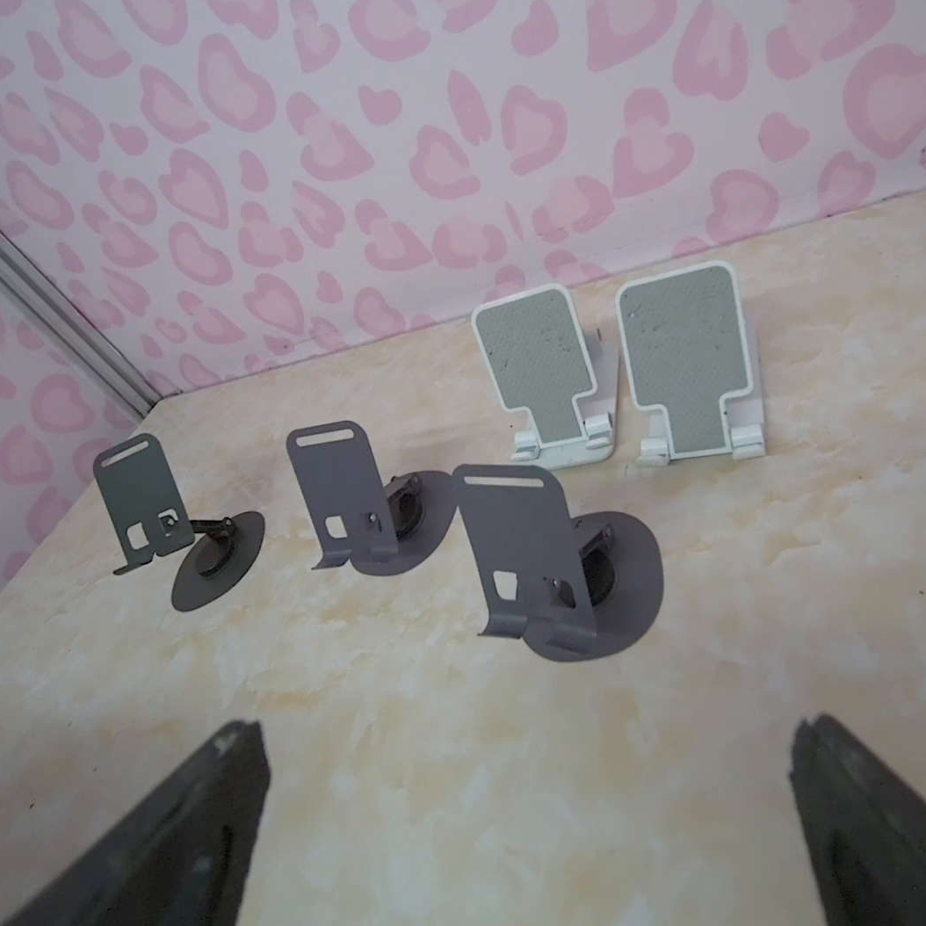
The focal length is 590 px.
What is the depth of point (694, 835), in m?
0.224
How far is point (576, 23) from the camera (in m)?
0.431
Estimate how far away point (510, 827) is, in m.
0.252
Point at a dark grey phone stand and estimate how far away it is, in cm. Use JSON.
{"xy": [578, 602], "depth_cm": 26.1}
